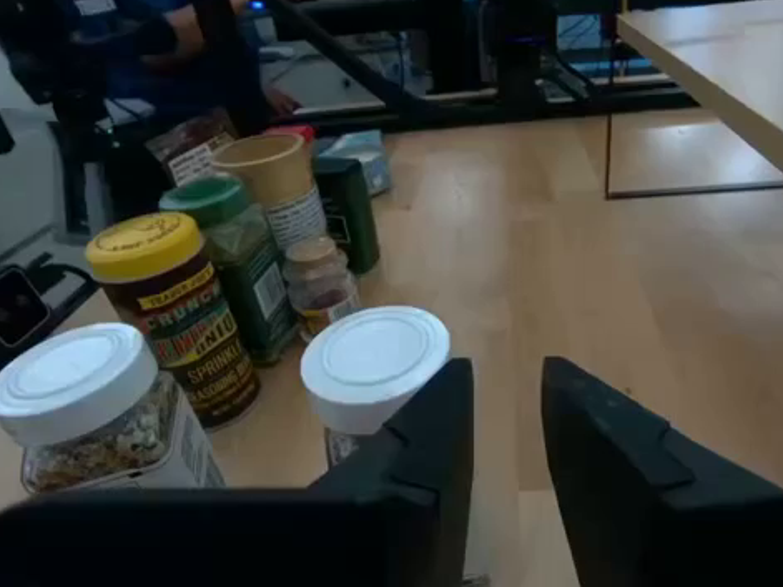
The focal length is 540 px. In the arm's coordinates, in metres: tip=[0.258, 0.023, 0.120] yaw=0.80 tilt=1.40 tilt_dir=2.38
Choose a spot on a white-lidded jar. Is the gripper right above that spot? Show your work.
White-lidded jar: pixel (83, 403)
Where the gripper would land: below the image
Error right in the image ≈ -0.129 m
Error up in the image ≈ 0.039 m
Image right, in the arm's axes = (cos(yaw), sin(yaw)) = (cos(0.80), sin(0.80)) = (0.697, 0.717)
Image up, in the arm's axes = (-sin(yaw), cos(yaw)) = (-0.717, 0.697)
Move = error right × image right + error up × image up = -0.129 × (0.697, 0.717) + 0.039 × (-0.717, 0.697) = (-0.118, -0.065) m
Goal = tip + move = (0.258, 0.023) + (-0.118, -0.065) = (0.140, -0.042) m
Distance to move = √((-0.118)² + (-0.065)²) = 0.135 m
Lined up (within 0.02 m)? 0.135 ≥ 0.02, so no
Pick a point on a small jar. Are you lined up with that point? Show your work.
Small jar: pixel (325, 296)
Where the gripper would land: below the image
Error right in the image ≈ -0.102 m
Error up in the image ≈ 0.199 m
Image right, in the arm's axes = (cos(yaw), sin(yaw)) = (cos(0.80), sin(0.80)) = (0.697, 0.717)
Image up, in the arm's axes = (-sin(yaw), cos(yaw)) = (-0.717, 0.697)
Move = error right × image right + error up × image up = -0.102 × (0.697, 0.717) + 0.199 × (-0.717, 0.697) = (-0.214, 0.066) m
Goal = tip + move = (0.258, 0.023) + (-0.214, 0.066) = (0.044, 0.089) m
Distance to move = √((-0.214)² + 0.066²) = 0.224 m
Lined up (within 0.02 m)? 0.224 ≥ 0.02, so no
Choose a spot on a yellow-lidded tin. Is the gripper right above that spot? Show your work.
Yellow-lidded tin: pixel (150, 265)
Where the gripper would land: below the image
Error right in the image ≈ -0.155 m
Error up in the image ≈ 0.132 m
Image right, in the arm's axes = (cos(yaw), sin(yaw)) = (cos(0.80), sin(0.80)) = (0.697, 0.717)
Image up, in the arm's axes = (-sin(yaw), cos(yaw)) = (-0.717, 0.697)
Move = error right × image right + error up × image up = -0.155 × (0.697, 0.717) + 0.132 × (-0.717, 0.697) = (-0.203, -0.019) m
Goal = tip + move = (0.258, 0.023) + (-0.203, -0.019) = (0.055, 0.004) m
Distance to move = √((-0.203)² + (-0.019)²) = 0.204 m
Lined up (within 0.02 m)? 0.204 ≥ 0.02, so no
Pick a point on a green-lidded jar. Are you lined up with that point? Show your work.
Green-lidded jar: pixel (213, 198)
Where the gripper would land: below the image
Error right in the image ≈ -0.144 m
Error up in the image ≈ 0.188 m
Image right, in the arm's axes = (cos(yaw), sin(yaw)) = (cos(0.80), sin(0.80)) = (0.697, 0.717)
Image up, in the arm's axes = (-sin(yaw), cos(yaw)) = (-0.717, 0.697)
Move = error right × image right + error up × image up = -0.144 × (0.697, 0.717) + 0.188 × (-0.717, 0.697) = (-0.235, 0.028) m
Goal = tip + move = (0.258, 0.023) + (-0.235, 0.028) = (0.023, 0.051) m
Distance to move = √((-0.235)² + 0.028²) = 0.237 m
Lined up (within 0.02 m)? 0.237 ≥ 0.02, so no
